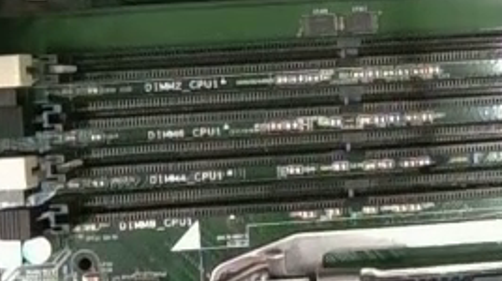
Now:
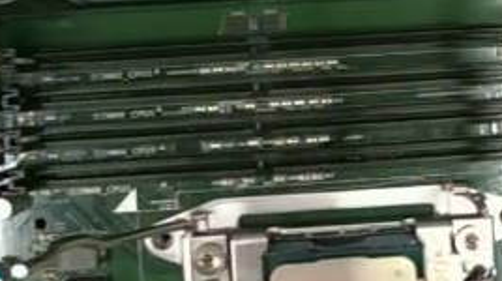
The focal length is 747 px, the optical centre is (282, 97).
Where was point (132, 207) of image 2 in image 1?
[194, 243]
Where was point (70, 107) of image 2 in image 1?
[119, 124]
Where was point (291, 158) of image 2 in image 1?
[385, 185]
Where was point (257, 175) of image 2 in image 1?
[344, 205]
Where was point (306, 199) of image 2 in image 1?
[402, 234]
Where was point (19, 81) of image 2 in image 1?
[58, 93]
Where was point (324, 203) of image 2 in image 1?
[424, 238]
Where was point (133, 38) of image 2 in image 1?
[196, 41]
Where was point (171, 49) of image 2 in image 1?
[241, 54]
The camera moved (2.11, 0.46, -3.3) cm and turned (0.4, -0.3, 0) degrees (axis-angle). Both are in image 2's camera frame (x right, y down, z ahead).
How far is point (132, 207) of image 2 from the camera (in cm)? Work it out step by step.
In image 1: (194, 243)
Lens distortion: small
Corrected for the turn = (194, 243) rotated by (-0.4, 0.3, 0) degrees = (198, 248)
Disparity in x = 198 - 132 = 66 px
Pixels from centre = 198 - 282 = -84 px
Depth = (focal length * move right - pixels from centre * move ahead) / disparity = (747 * 2.11 - (-84) * (-3.3)) / 66 = (1576.17 - 277.2) / 66 = 1298.97 / 66 = 19.7 cm
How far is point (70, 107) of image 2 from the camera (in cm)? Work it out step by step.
In image 1: (119, 124)
Lens distortion: small
Corrected for the turn = (119, 124) rotated by (-0.4, 0.3, 0) degrees = (123, 129)
Disparity in x = 123 - 70 = 53 px
Pixels from centre = 123 - 282 = -159 px
Depth = (focal length * move right - pixels from centre * move ahead) / disparity = (747 * 2.11 - (-159) * (-3.3)) / 53 = (1576.17 - 524.7) / 53 = 1051.47 / 53 = 19.8 cm
